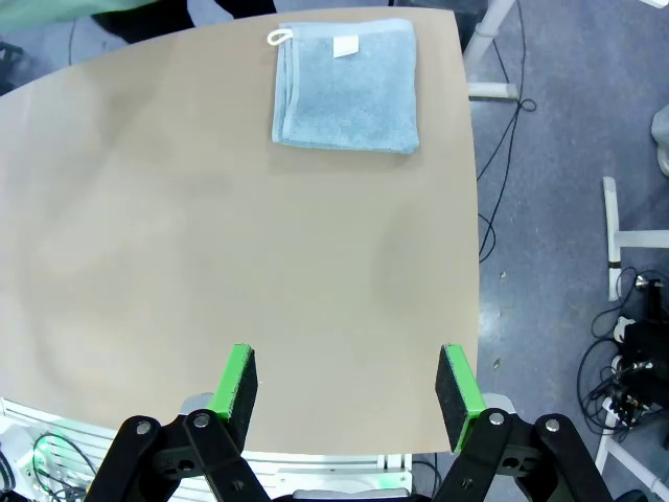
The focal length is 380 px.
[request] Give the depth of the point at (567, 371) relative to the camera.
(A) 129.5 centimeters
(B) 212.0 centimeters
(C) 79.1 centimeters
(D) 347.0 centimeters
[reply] (A) 129.5 centimeters
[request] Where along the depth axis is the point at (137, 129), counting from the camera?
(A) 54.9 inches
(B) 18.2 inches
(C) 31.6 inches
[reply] (B) 18.2 inches
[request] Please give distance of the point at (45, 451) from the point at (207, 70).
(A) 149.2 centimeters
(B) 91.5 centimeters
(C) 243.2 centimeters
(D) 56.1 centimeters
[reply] (B) 91.5 centimeters
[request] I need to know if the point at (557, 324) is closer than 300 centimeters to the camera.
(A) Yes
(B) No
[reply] (A) Yes
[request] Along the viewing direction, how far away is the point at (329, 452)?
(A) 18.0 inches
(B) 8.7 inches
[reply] (A) 18.0 inches
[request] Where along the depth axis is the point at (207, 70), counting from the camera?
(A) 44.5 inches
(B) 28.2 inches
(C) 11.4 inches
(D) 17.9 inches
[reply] (D) 17.9 inches
